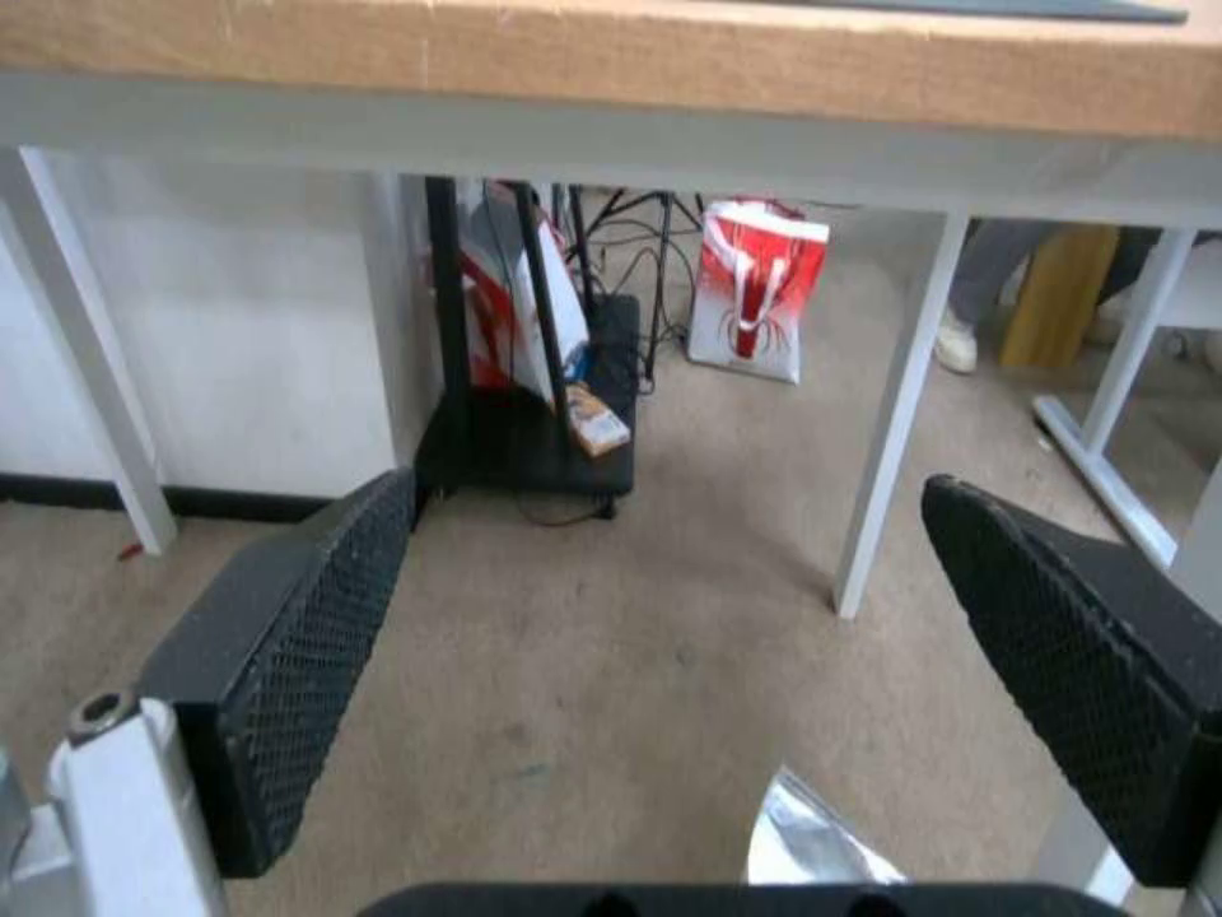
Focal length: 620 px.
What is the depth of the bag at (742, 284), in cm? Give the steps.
Real size ~ 26.4 cm
Edge pixels: (699, 276), (808, 298)
Size in the image = sqrt((808 - 699)**2 + (298 - 276)**2) = 111 px
Depth = focal length * real size / size in the image = 620 * 26.4 / 111 = 147.5 cm
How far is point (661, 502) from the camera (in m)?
1.26
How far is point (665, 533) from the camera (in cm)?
119.7
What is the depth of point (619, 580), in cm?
110.6
